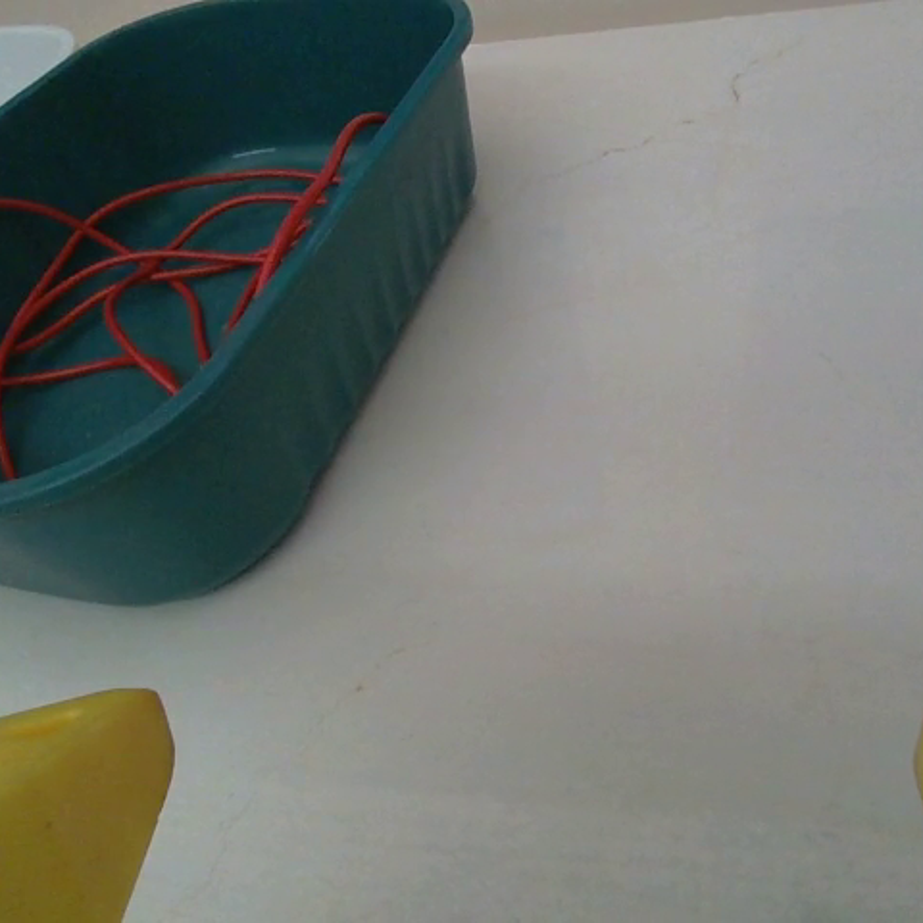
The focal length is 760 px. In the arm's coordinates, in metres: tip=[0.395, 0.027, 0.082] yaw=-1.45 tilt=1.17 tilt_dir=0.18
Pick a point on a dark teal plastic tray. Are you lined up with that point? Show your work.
Dark teal plastic tray: at (149, 495)
Going straight down, the gripper lands at: (593, 861)
Offset right in the picture ≈ -0.086 m
Offset up in the picture ≈ 0.060 m
Picture right, in the arm's axes = (cos(yaw), sin(yaw)) = (cos(-1.45), sin(-1.45)) = (0.121, -0.993)
Picture up, in the arm's axes = (-sin(yaw), cos(yaw)) = (0.993, 0.121)
Move = offset right * picture right + offset up * picture up = -0.086 * (0.121, -0.993) + 0.060 * (0.993, 0.121) = (0.049, 0.093) m
Goal = tip + move = (0.395, 0.027) + (0.049, 0.093) = (0.444, 0.120) m
Length of the move = sqrt(0.049^2 + 0.093^2) = 0.105 m
Lined up (within 0.02 m)? 0.105 >= 0.02, so no
